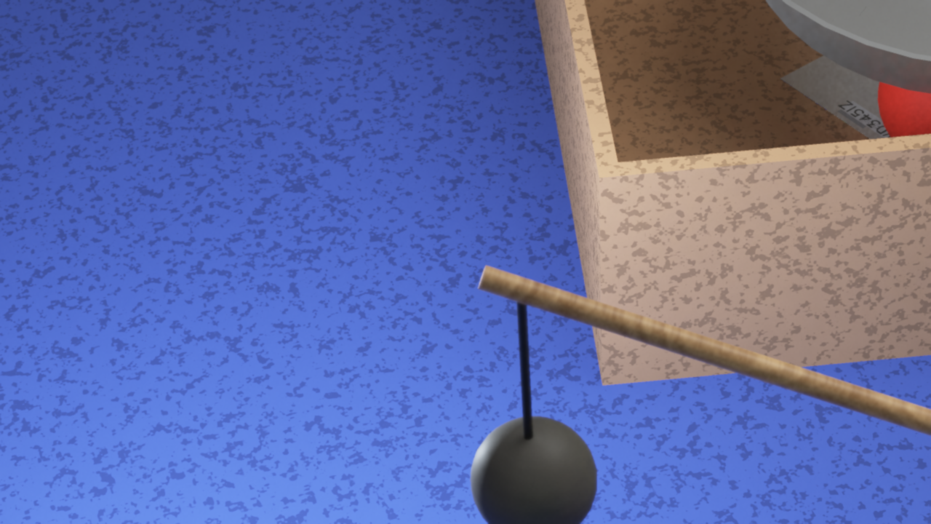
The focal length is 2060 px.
**Is the separation between pixel (702, 52) and the camera under 71 centimetres? (Y/N)**
N.

**Where along the depth axis is pixel (859, 10), counting from the camera?**
97.5 centimetres.

**Which is closer to where the photo was taken from, the ball at (534, 474) or pixel (757, 56)?**
The ball at (534, 474).

**What is the depth value of pixel (43, 247)?**
100.7 centimetres.

**please estimate depth for pixel (326, 295)**
97.0 centimetres.

**Find the depth of pixel (723, 109).**
105.3 centimetres.

**Estimate the camera's range to pixel (788, 512).**
85.5 centimetres.

**How much distance lies between pixel (788, 512) and the ball at (534, 474), point to point?**
43.2 centimetres.

